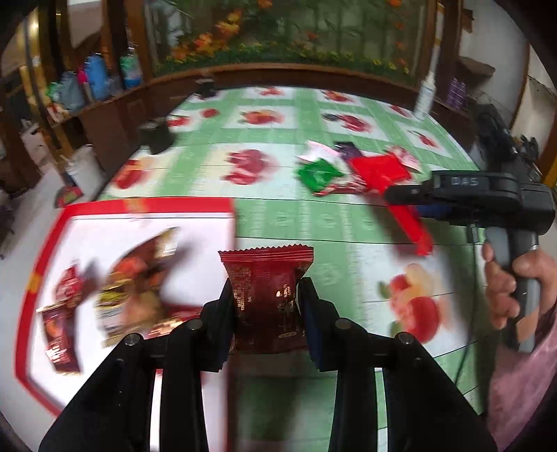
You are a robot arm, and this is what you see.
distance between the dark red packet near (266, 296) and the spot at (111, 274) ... 135 millimeters.
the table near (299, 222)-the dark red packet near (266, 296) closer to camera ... The dark red packet.
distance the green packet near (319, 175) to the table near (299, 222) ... 69 millimeters.
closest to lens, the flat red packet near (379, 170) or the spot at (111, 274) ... The spot at (111, 274).
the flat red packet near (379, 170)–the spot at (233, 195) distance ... 207 millimeters.
